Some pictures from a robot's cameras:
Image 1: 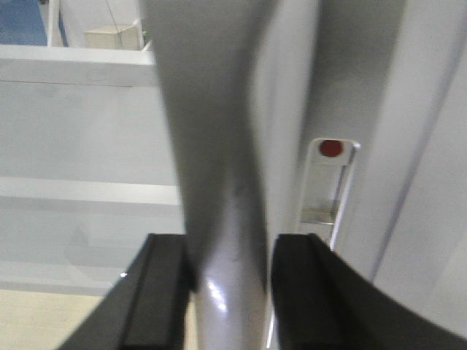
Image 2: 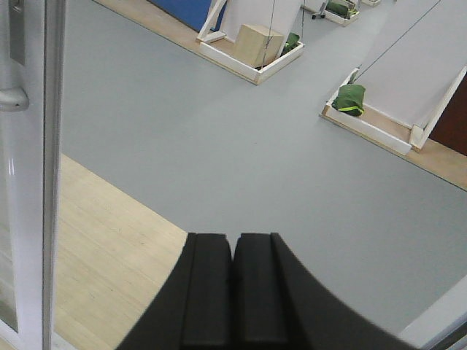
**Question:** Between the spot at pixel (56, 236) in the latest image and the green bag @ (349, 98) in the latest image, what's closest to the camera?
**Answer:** the spot at pixel (56, 236) in the latest image

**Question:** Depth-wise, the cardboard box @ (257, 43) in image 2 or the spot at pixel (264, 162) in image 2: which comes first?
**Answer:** the spot at pixel (264, 162) in image 2

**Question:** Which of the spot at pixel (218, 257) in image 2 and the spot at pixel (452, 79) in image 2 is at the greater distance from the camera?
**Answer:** the spot at pixel (452, 79) in image 2

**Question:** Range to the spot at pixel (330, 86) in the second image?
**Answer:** 303.2 cm

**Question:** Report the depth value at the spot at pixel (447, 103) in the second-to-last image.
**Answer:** 15.2 cm

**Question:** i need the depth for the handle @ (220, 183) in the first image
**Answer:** 6.4 cm

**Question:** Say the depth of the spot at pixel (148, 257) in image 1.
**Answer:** 8.8 cm

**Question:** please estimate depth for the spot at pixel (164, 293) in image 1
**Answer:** 7.6 cm

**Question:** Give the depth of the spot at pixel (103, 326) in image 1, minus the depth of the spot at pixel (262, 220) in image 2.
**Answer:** -146.3 cm

